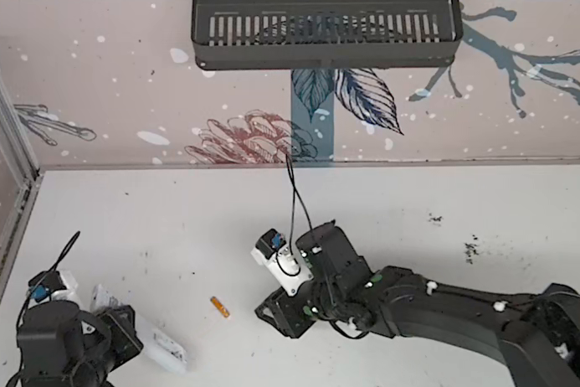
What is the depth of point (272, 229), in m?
0.88
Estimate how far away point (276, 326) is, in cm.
89.4
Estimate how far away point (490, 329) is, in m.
0.57
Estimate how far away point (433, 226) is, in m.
1.15
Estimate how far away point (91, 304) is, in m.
0.80
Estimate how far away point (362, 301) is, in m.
0.72
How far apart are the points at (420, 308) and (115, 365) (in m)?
0.38
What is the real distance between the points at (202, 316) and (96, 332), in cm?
30.1
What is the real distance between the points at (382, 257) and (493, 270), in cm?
20.0
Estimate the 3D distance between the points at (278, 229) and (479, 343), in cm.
35.6
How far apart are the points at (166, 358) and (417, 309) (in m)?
0.39
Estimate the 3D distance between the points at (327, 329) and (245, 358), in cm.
18.1
